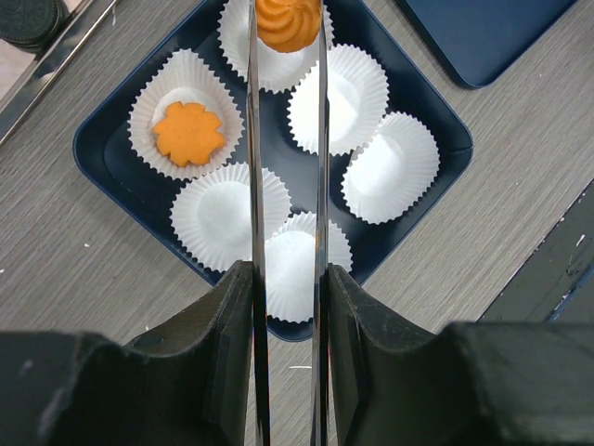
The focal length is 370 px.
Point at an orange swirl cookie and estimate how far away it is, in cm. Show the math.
Position in the image: (290, 23)
Edges: (258, 26), (319, 26)
Span in pixels = 319 - 258 = 61 px
Actual span ≈ 2.6 cm
Distance from the camera = focal length × actual span / span in pixels = 370 × 2.6 / 61 = 15.8 cm
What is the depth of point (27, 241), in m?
0.243
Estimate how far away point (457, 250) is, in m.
0.310
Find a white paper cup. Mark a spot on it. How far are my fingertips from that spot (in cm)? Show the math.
Where the fingertips would meet: pixel (289, 269), depth ≈ 14.9 cm
White paper cup: pixel (187, 81), depth ≈ 23.4 cm
Forward = object depth - fingertip depth = 23.4 - 14.9 = 8.5 cm
Right of the fingertips ≈ -6.8 cm
Down from the fingertips ≈ -11.1 cm
Straight-line distance = √(forward² + right² + down²) = √(8.5² + (-6.8)² + (-11.1)²) = 15.5 cm
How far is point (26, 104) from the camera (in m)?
0.227
